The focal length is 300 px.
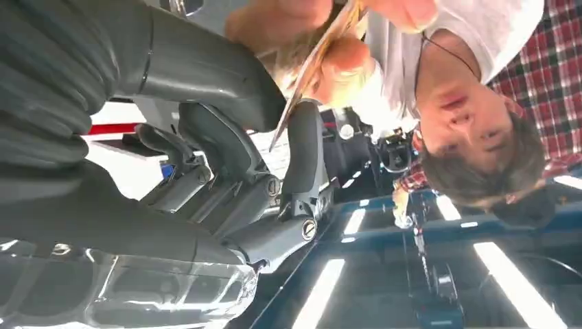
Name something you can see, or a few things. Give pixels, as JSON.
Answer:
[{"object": "card", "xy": [311, 65]}]

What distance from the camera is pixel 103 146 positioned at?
1.158 m
